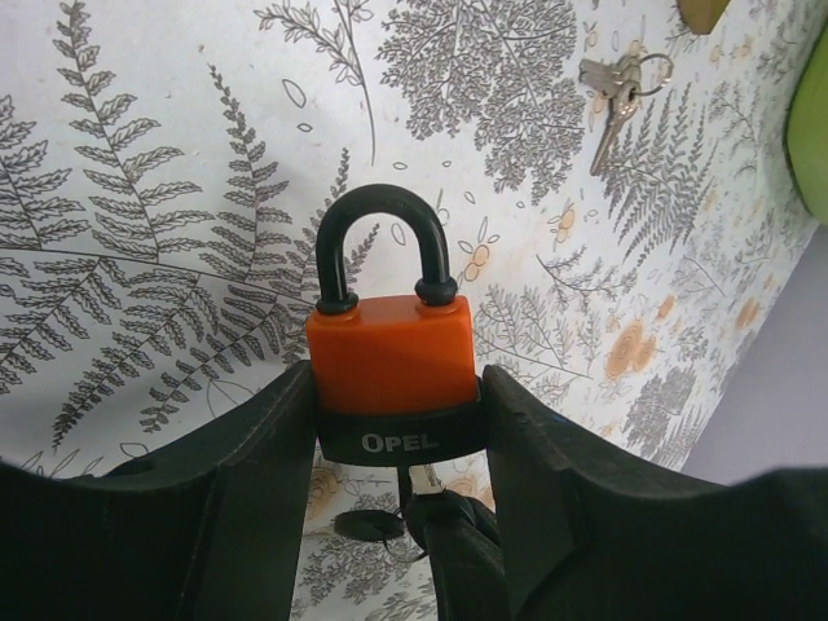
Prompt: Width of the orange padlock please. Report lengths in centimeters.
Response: ~4.0 cm.

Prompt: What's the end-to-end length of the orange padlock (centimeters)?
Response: ~7.0 cm.

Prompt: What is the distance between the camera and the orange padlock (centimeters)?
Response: ~12.6 cm.

